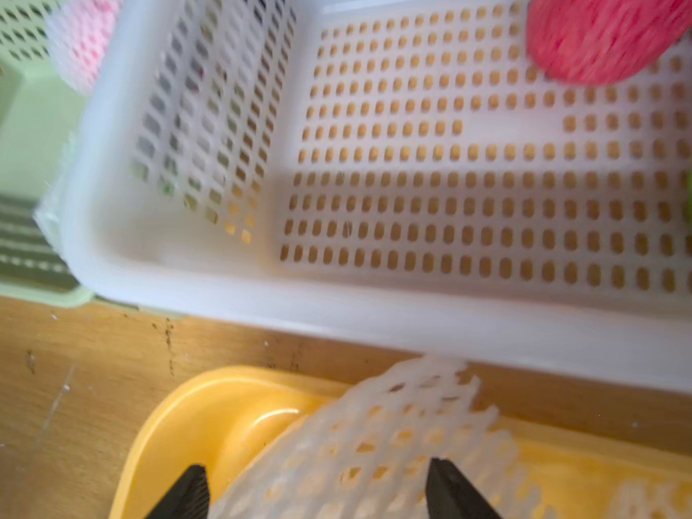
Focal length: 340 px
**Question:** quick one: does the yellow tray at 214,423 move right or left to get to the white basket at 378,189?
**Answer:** right

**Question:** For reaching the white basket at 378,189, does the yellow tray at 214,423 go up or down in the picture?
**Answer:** up

